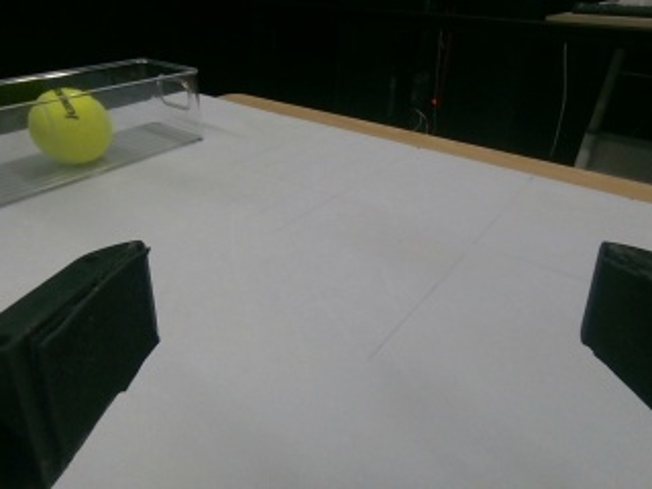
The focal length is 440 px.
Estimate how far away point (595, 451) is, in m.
0.17
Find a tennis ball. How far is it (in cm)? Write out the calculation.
Location: (70, 117)
Opposite edges: (70, 88), (70, 161)
Size in pixels = 161 - 88 = 73 px
Real size ≈ 6.1 cm
Distance from the camera = focal length × real size / size in pixels = 440 × 6.1 / 73 = 36.8 cm
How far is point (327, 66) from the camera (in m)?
1.41
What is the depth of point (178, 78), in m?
0.43
